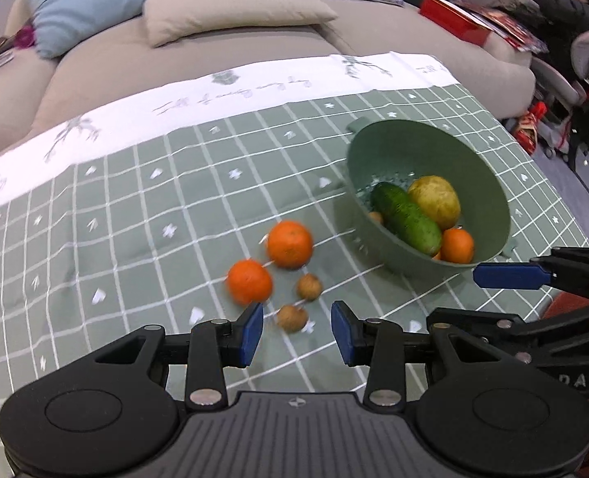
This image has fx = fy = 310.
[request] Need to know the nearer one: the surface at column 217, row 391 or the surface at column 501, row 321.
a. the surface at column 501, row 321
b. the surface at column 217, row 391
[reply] b. the surface at column 217, row 391
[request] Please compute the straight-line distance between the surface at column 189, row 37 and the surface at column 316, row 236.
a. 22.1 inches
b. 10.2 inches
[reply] a. 22.1 inches
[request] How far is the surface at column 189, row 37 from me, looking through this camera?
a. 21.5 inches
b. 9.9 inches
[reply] a. 21.5 inches
